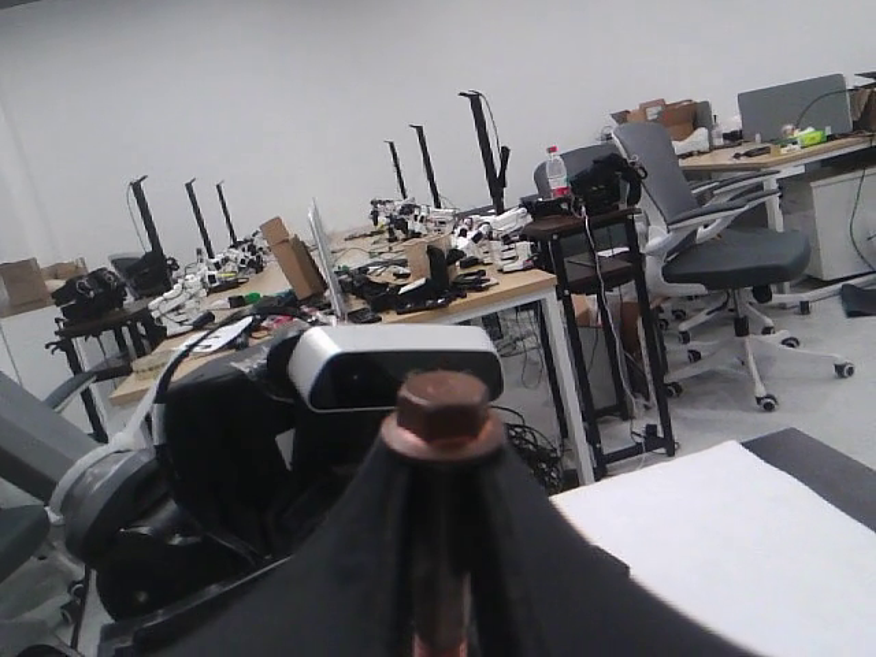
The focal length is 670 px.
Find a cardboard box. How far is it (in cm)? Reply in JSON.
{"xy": [674, 115], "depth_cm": 412.5}
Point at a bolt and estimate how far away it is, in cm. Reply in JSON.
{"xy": [442, 407], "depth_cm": 9.9}
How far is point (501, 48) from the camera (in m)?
4.112
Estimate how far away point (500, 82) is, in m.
4.151
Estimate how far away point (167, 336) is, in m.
2.428
